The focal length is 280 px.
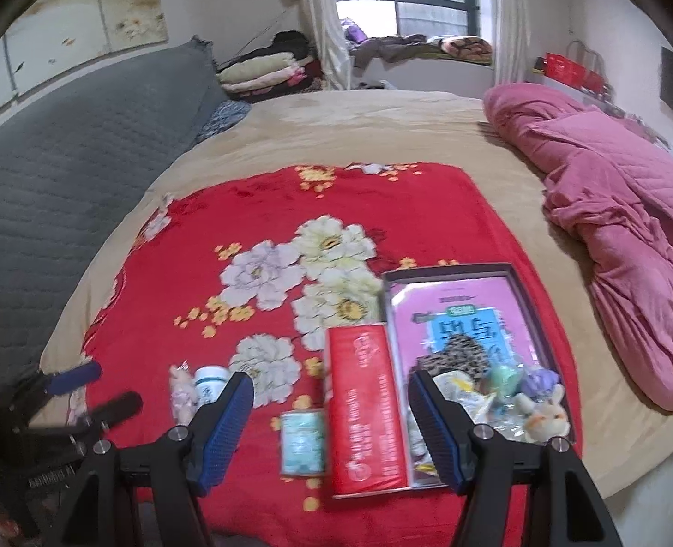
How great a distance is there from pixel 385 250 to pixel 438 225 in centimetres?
13.2

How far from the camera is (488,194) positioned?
616 millimetres

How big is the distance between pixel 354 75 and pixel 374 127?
1.924 m

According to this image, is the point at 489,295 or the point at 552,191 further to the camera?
the point at 552,191

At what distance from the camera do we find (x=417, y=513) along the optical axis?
215 mm

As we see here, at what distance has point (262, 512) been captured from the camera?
8.84 inches

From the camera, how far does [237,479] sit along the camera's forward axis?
256 millimetres

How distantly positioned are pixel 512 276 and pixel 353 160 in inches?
21.32

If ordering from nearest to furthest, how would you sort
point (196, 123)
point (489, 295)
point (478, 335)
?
1. point (478, 335)
2. point (489, 295)
3. point (196, 123)

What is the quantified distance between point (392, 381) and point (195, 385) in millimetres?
251

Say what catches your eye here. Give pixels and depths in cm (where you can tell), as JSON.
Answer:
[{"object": "grey padded headboard", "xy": [59, 164]}, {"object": "purple toy", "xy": [539, 381], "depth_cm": 25.0}, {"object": "white bunny plush", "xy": [546, 413], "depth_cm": 22.0}, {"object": "crumpled pink quilt", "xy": [622, 237]}, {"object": "shallow box", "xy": [466, 295], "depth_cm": 40.8}, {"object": "teal can", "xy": [303, 443], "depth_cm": 26.9}]

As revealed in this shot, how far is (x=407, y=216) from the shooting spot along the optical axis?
554 millimetres

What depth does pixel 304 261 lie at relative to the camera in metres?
0.498

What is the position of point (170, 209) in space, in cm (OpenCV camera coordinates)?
(-45.5, -18.6, 67.0)

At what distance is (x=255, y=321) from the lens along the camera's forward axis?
0.421 meters

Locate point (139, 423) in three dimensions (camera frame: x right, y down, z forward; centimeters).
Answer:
(-30.0, 21.7, 30.5)

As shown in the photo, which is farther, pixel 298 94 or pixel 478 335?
pixel 298 94

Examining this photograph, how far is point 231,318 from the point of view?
0.432 meters
